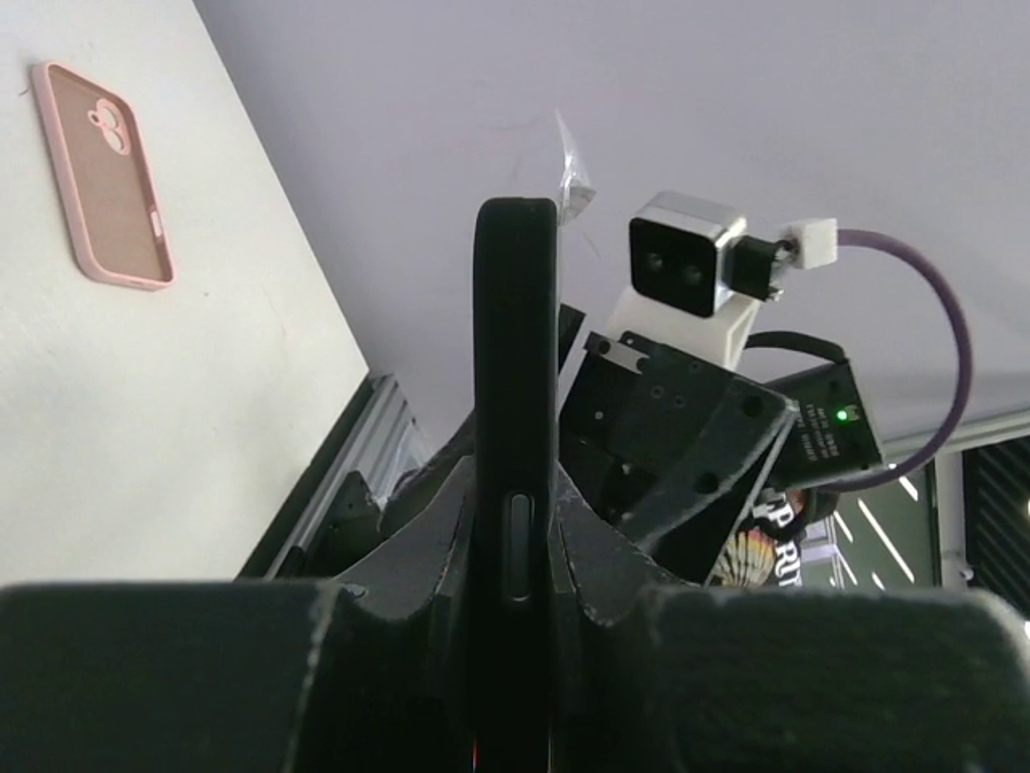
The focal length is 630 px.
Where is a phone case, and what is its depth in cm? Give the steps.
Position in the image: (113, 216)
Opposite edges: (78, 75), (130, 285)
Apparent span = √((130 − 78)² + (285 − 75)²) = 216 px
Physical span ≈ 15.4 cm
Depth = focal length × physical span / apparent span = 630 × 15.4 / 216 = 44.9 cm
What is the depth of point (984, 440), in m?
0.80
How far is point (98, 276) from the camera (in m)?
0.41
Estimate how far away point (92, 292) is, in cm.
40.9
